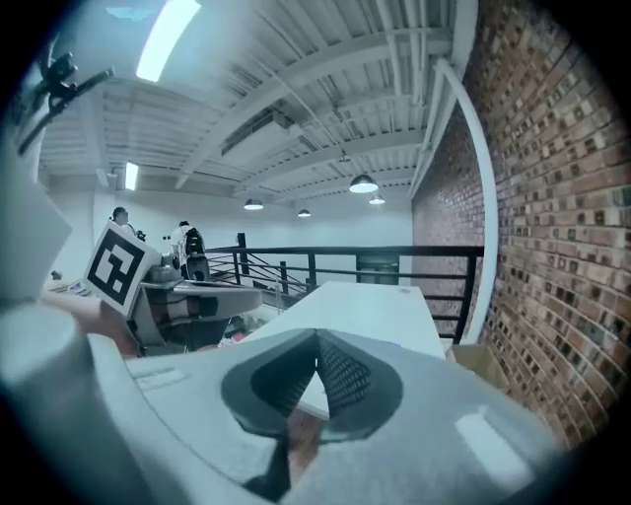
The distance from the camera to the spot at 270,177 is 3671mm.
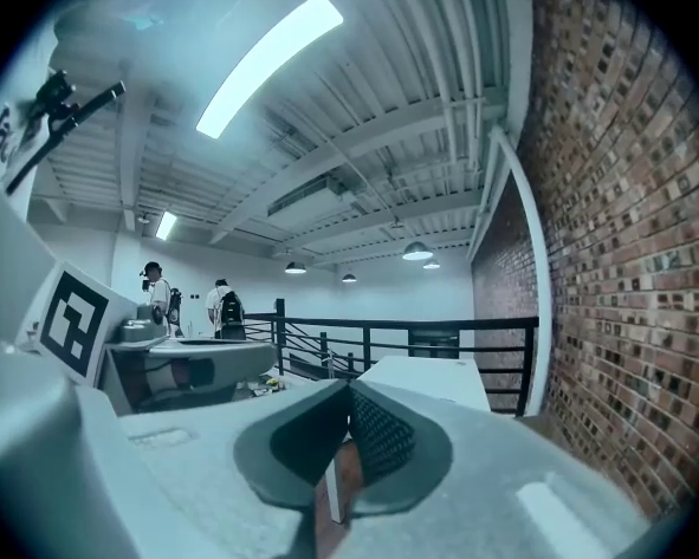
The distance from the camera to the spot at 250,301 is 4709mm.
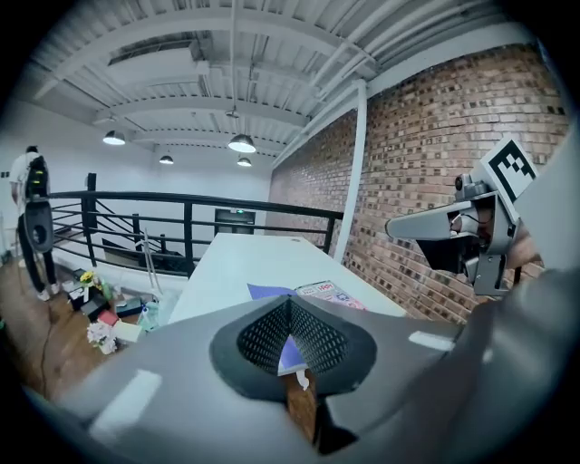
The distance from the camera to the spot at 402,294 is 817mm.
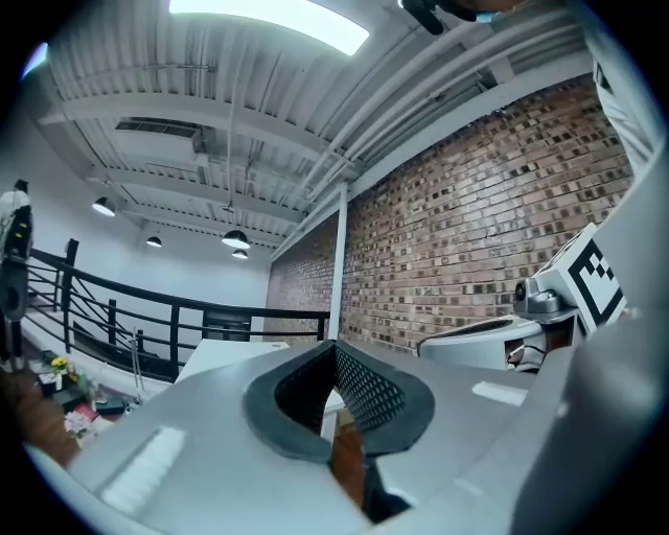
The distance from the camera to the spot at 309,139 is 1570mm.
